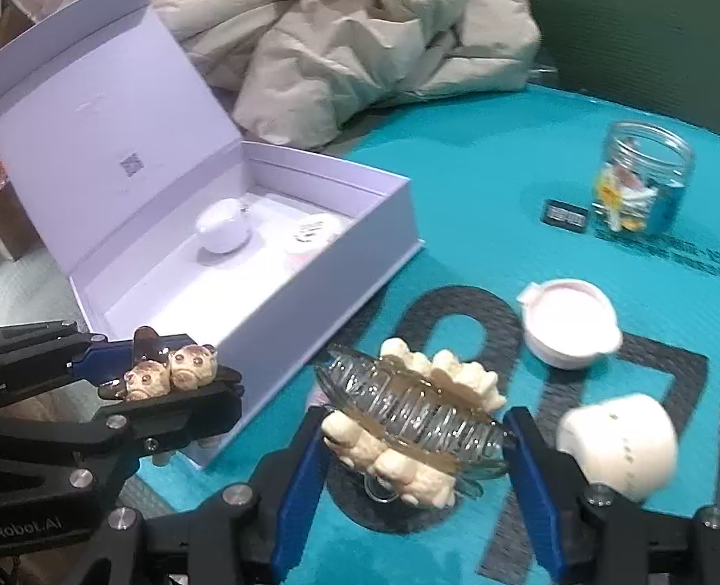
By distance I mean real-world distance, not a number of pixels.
The vector from point (593,122) to point (351,507) has a length of 48.5 cm.
The real-world distance between point (160,18) and point (674,524) is approximately 54.4 cm.
Along the camera's viewing axis, point (343,111) is 45.0 cm out.
Relative to point (92,154), point (593,122) is further back by 9.8 cm.
In camera coordinates, point (351,507) has a depth of 19.2 cm.
